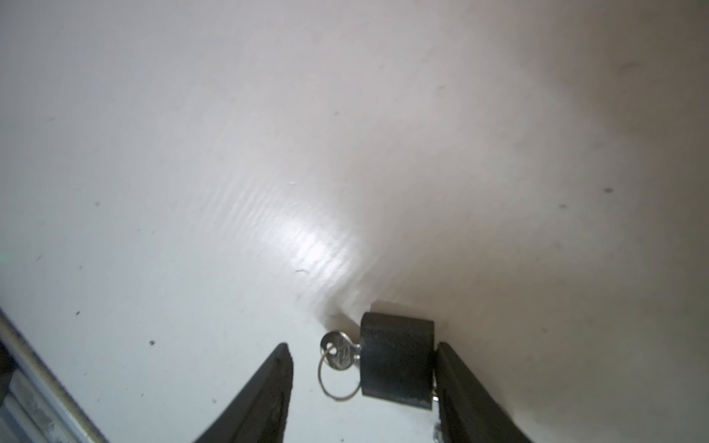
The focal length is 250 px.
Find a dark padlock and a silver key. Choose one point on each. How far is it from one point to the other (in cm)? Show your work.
Dark padlock: at (397, 353), depth ~ 9.2 cm
Silver key: at (343, 356), depth ~ 11.1 cm
Offset across the image ~ 2.4 cm
Depth offset = 11.1 - 9.2 = 1.9 cm
Straight-line distance = sqrt(offset across the image**2 + depth offset**2) = sqrt(2.4**2 + 1.9**2) = 3.1 cm
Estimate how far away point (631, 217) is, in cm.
7.9
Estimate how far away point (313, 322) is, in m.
0.115
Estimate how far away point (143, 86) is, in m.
0.121
